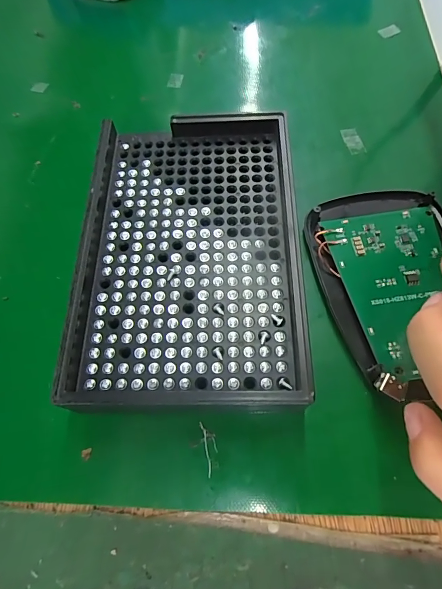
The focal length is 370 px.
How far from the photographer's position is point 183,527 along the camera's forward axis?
130mm

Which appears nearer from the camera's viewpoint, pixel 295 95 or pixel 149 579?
pixel 149 579

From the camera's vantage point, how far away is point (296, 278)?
152 mm

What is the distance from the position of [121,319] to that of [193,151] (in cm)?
9.3

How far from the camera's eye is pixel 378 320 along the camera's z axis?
152 millimetres

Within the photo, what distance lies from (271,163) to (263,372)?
10.1 centimetres

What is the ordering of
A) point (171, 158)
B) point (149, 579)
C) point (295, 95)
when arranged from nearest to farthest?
point (149, 579) < point (171, 158) < point (295, 95)

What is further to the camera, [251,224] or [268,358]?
[251,224]

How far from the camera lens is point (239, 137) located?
186 millimetres

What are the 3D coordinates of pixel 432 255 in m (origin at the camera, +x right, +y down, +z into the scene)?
(0.093, -0.017, 0.163)

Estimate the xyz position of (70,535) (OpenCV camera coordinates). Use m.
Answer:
(-0.053, 0.085, 0.131)

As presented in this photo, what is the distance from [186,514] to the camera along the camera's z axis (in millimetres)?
132

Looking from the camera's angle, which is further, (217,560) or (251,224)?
(251,224)

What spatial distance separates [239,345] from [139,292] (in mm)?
47

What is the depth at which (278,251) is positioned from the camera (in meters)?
0.158

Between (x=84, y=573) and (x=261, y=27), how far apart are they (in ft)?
0.981

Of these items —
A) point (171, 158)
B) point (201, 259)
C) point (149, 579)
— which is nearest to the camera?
point (149, 579)

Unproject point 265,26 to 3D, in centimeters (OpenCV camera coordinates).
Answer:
(2.9, -17.3, 23.9)

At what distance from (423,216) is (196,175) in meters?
0.108

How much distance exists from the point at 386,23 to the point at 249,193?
0.173m

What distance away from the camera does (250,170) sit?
6.96 inches

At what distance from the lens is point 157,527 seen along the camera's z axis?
13.0cm

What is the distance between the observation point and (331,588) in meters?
0.120
